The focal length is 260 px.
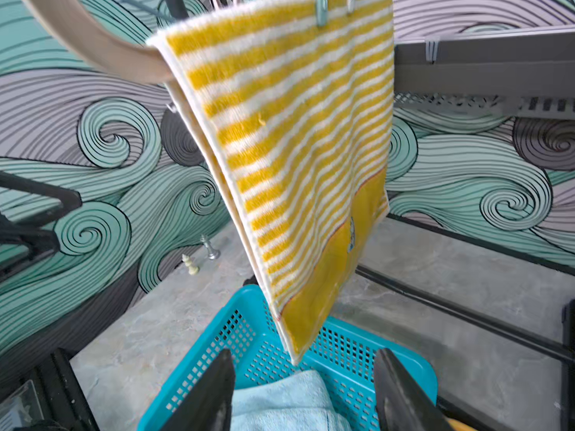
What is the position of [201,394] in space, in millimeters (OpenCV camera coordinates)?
(-24, 48, 76)

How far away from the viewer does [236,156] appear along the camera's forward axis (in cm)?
16.1

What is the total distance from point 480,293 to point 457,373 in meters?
0.166

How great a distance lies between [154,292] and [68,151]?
0.353m

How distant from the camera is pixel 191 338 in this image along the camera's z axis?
0.572 meters

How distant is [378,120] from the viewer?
347 mm

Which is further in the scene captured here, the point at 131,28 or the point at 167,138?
the point at 167,138

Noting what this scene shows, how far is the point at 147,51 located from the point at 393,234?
25.18 inches

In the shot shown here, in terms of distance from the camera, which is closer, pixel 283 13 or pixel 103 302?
pixel 283 13

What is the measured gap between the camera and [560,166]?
1.454 ft

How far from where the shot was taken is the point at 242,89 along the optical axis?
0.507 feet

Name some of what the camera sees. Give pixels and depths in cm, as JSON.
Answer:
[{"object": "teal peg", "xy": [321, 7], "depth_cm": 20.2}]

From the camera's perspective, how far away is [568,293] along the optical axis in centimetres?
45.9

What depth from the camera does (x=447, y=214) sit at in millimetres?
630

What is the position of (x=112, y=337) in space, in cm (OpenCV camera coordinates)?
(-40.2, 26.2, 62.2)

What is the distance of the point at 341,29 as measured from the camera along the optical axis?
23.7 cm

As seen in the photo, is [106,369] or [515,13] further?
[106,369]

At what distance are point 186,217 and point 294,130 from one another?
0.672 metres
